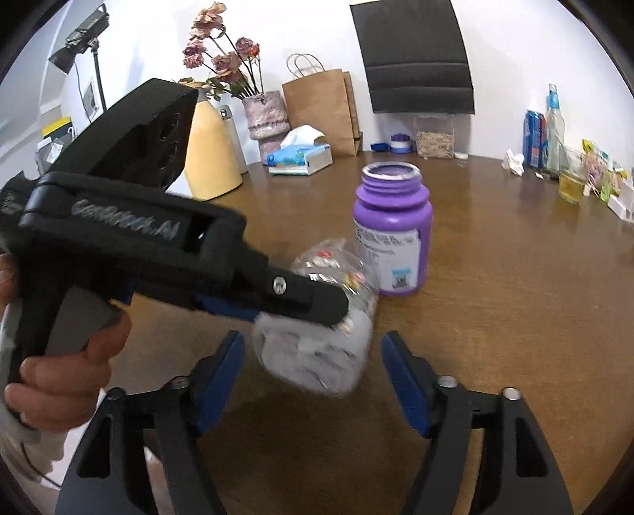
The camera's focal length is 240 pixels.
1. From the camera's point of view, which is nearer: point (238, 347) or point (485, 318)?
point (238, 347)
2. How far off is point (238, 347) from point (485, 318)?
about 18.0 cm
3. Depth of point (511, 295) from the viewer?
about 16.3 cm
4. Give the range difference of point (458, 255) relative to point (373, 368).
about 7.0 cm
5. Give the depth of point (225, 155) relative to the camera.
about 51.9 cm
6. need distance point (511, 295) to point (458, 255)
about 7.3 cm
